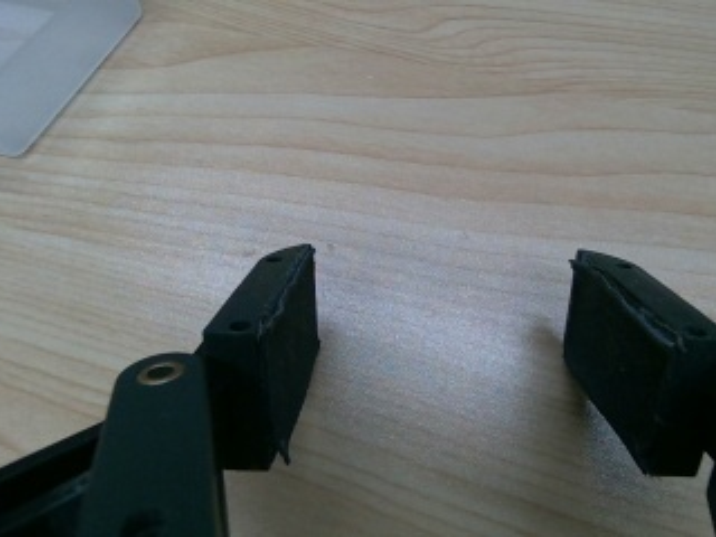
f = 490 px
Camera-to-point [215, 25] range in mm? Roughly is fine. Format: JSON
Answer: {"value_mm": 167}
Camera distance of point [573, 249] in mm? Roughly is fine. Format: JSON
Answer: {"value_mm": 117}
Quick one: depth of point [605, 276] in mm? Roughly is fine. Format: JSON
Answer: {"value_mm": 80}
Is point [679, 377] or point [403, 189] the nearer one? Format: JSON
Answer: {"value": "point [679, 377]"}
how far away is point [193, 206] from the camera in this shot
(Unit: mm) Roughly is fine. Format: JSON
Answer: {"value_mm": 130}
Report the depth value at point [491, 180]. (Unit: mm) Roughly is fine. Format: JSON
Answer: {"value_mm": 129}
